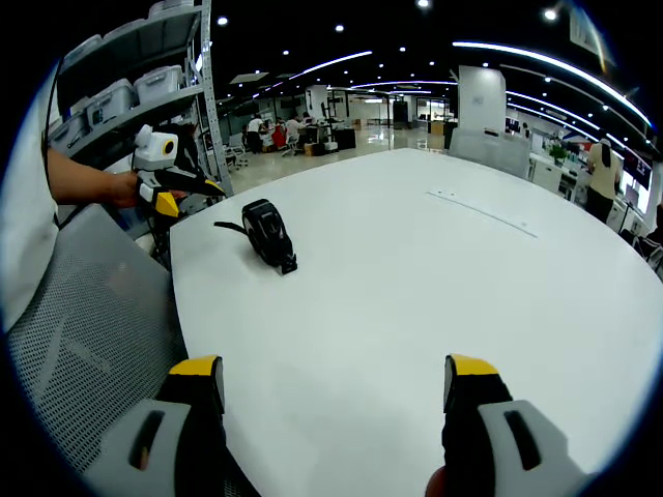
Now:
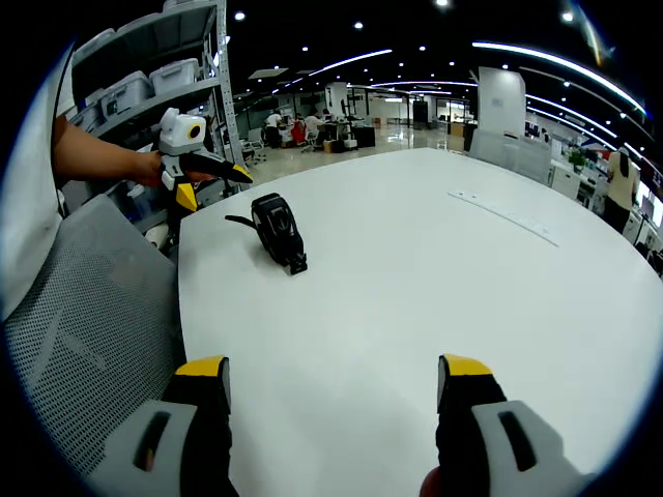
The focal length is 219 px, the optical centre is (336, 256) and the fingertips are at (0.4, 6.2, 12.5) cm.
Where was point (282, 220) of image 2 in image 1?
[272, 224]
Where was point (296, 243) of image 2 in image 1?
[286, 245]
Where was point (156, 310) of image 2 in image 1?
[154, 315]
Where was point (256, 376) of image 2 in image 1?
[251, 377]
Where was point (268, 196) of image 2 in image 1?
[258, 202]
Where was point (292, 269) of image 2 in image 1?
[283, 269]
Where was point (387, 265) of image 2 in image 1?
[373, 263]
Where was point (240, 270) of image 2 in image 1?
[233, 274]
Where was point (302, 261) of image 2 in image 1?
[292, 261]
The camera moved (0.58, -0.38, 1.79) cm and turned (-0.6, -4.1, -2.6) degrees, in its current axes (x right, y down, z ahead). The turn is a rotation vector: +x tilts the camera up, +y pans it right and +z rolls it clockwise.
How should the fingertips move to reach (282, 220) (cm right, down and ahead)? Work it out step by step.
In image 1: (272, 224)
Lens distortion: small
Corrected for the turn = (272, 224) rotated by (0.6, 4.1, 2.6) degrees = (290, 220)
Disparity in x = 290 - 282 = 8 px, too small to triangulate
Depth ≈ 27.0 cm
Right of the camera ≈ -6.8 cm
Down from the camera ≈ -4.6 cm
Offset = (right, down, depth) - fingertips = (-6.8, -4.6, 27.0) - (0.4, 6.2, 12.5) = (-7.2, -10.8, 14.5) cm
Is that point where the fingertips would close? no
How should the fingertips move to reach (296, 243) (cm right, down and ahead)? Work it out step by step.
In image 1: (286, 245)
Lens distortion: small
Corrected for the turn = (286, 245) rotated by (0.6, 4.1, 2.6) degrees = (303, 241)
Disparity in x = 303 - 296 = 7 px, too small to triangulate
Depth ≈ 28.0 cm
Right of the camera = (x - centre x) × depth / focal length = (296 - 336) × 28.0 / 219 = -5.1 cm
Down from the camera = (y - centre y) × depth / focal length = (243 - 256) × 28.0 / 219 = -1.7 cm
Offset = (right, down, depth) - fingertips = (-5.1, -1.7, 28.0) - (0.4, 6.2, 12.5) = (-5.5, -7.9, 15.5) cm
Is that point where the fingertips would close? no
